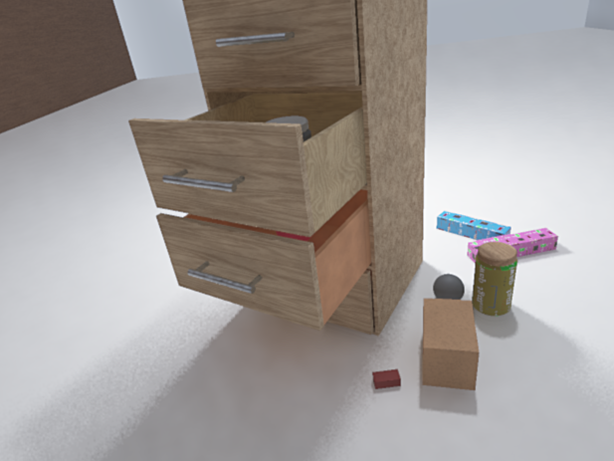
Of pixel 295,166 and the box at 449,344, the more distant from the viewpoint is the box at 449,344.
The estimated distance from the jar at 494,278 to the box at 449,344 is 19.3 cm.
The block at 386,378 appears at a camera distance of 70.0 cm.
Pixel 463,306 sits 73.2 cm from the camera.
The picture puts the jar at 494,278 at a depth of 77.5 cm.
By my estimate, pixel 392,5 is 62.1 cm from the camera.
